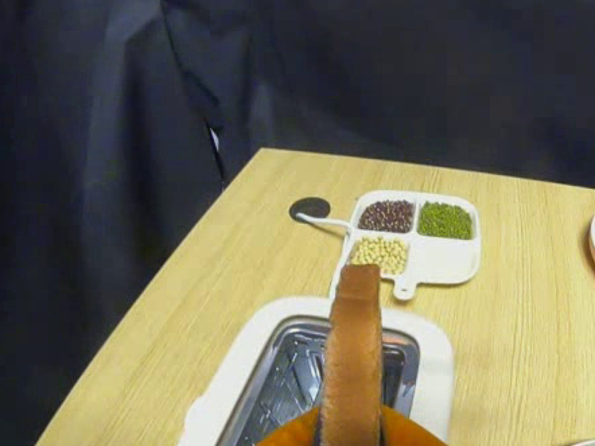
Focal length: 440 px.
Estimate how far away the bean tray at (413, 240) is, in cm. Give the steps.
Actual span ≈ 15.8 cm
Opposite edges: (346, 240), (480, 252)
Span in the image = sqrt((480 - 346)^2 + (252 - 240)^2) = 135 px
Distance from the camera = focal length * actual span / span in the image = 440 * 15.8 / 135 = 51.5 cm
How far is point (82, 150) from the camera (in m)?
0.685
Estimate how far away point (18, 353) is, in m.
0.606
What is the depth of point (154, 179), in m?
0.861
